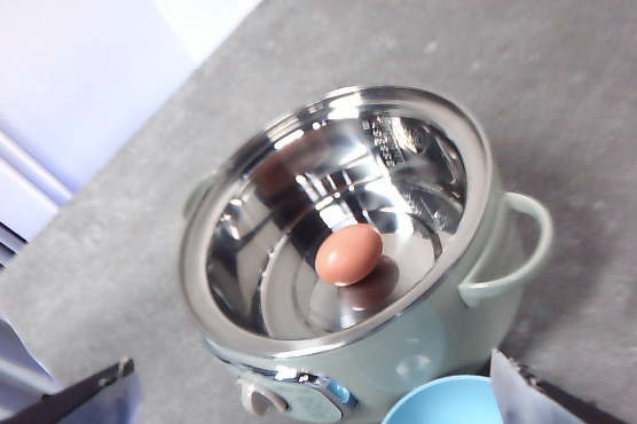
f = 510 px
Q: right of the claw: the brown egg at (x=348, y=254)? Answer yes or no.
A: yes
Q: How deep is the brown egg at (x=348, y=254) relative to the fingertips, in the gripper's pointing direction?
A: 25.2 cm
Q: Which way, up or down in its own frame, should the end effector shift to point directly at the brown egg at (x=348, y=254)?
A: down
